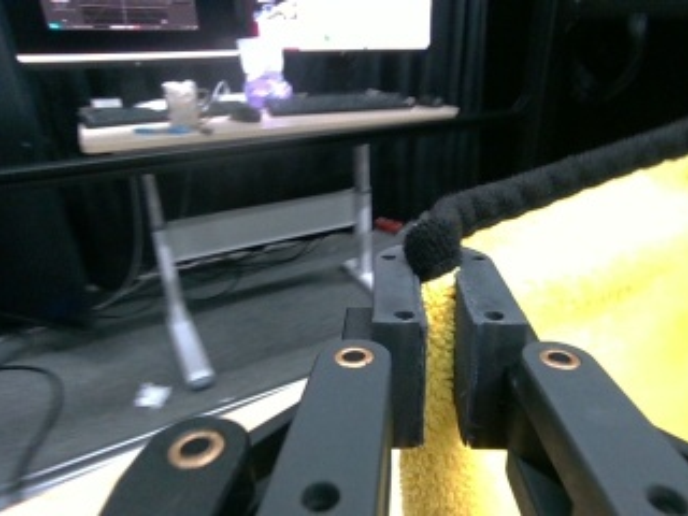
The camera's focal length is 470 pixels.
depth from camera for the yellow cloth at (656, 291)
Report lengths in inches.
5.6 inches
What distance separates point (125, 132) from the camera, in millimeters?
1112 millimeters
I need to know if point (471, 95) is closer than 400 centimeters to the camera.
yes
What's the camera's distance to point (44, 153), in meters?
1.242 meters
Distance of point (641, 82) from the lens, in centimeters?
115.5 centimeters
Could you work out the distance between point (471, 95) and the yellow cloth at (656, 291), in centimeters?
216.3 centimeters
